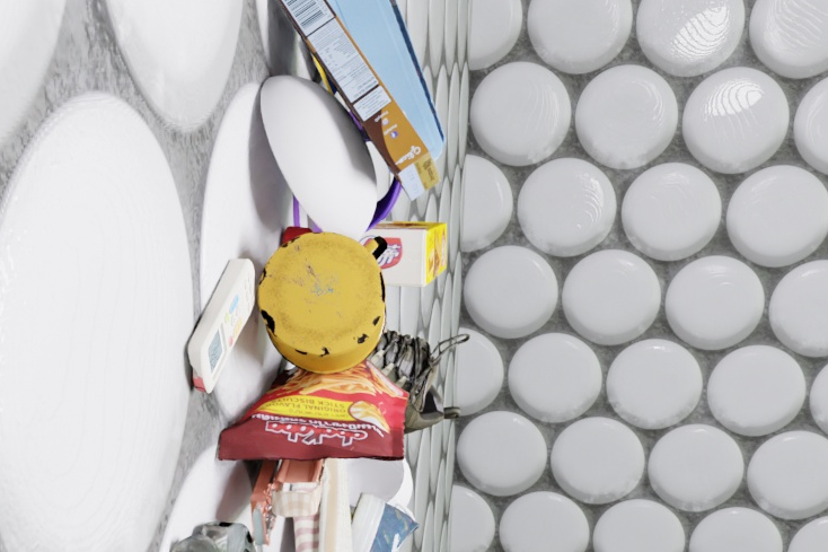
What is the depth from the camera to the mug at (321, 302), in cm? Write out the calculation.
Edge pixels: (321, 232), (321, 373)
Real span across the line of sight ~ 11.1 cm
Span in pixels = 373 - 232 = 141 px
Focal length ~ 1040 px
Depth = focal length * real span / span in pixels = 1040 * 11.1 / 141 = 81.9 cm
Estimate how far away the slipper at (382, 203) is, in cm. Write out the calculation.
Edge pixels: (366, 140), (292, 218)
Real span across the line of sight ~ 11.0 cm
Span in pixels = sqrt((366 - 292)**2 + (218 - 140)**2) = 108 px
Depth = focal length * real span / span in pixels = 1040 * 11.0 / 108 = 105.9 cm
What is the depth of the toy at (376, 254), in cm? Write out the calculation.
Edge pixels: (280, 238), (380, 324)
Real span across the line of sight ~ 11.9 cm
Span in pixels = sqrt((380 - 280)**2 + (324 - 238)**2) = 132 px
Depth = focal length * real span / span in pixels = 1040 * 11.9 / 132 = 93.8 cm
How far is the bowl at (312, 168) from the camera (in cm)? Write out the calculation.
Edge pixels: (272, 76), (359, 240)
Real span across the line of sight ~ 15.2 cm
Span in pixels = sqrt((359 - 272)**2 + (240 - 76)**2) = 186 px
Depth = focal length * real span / span in pixels = 1040 * 15.2 / 186 = 85.0 cm
